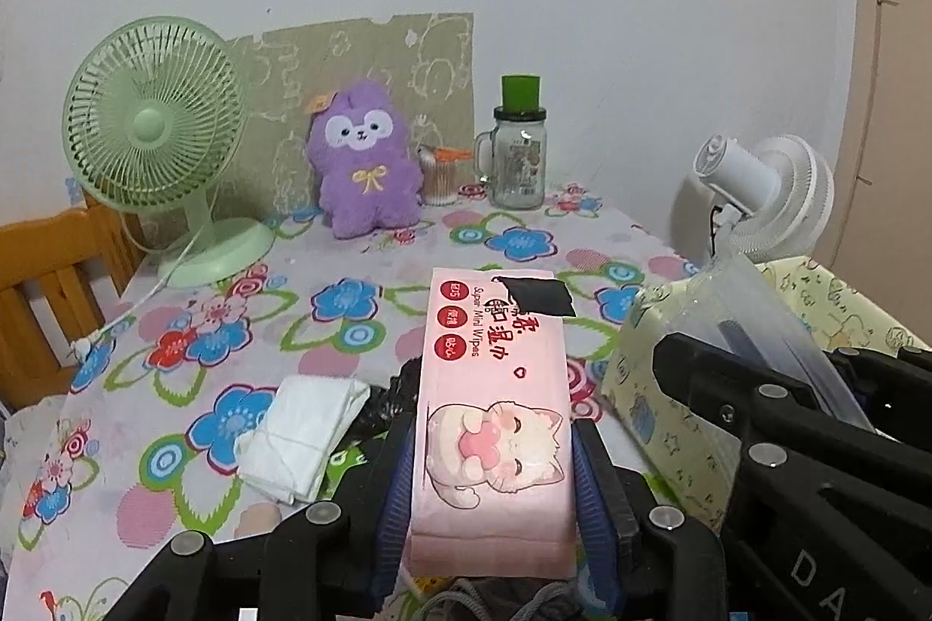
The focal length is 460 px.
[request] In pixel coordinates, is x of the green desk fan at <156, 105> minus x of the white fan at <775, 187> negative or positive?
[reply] negative
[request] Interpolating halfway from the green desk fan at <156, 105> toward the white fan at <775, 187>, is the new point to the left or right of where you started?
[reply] right
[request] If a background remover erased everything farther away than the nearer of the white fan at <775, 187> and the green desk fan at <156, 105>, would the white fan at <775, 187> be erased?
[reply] yes
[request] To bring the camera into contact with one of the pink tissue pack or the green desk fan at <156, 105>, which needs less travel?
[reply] the pink tissue pack
